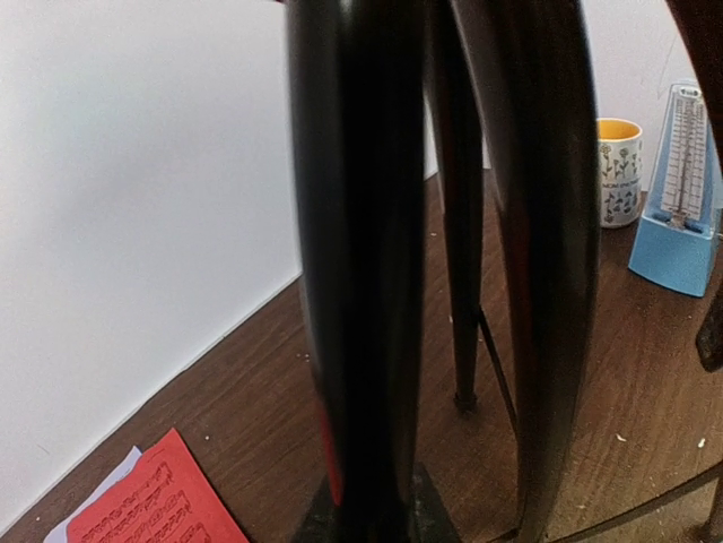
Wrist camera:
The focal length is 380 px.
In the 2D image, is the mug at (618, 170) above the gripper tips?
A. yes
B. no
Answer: A
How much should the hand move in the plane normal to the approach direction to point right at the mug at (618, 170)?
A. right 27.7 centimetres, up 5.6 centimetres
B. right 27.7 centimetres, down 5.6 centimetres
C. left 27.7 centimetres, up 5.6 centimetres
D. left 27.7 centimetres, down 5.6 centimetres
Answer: A
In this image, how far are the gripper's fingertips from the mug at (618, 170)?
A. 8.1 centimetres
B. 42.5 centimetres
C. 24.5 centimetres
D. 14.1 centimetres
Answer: B
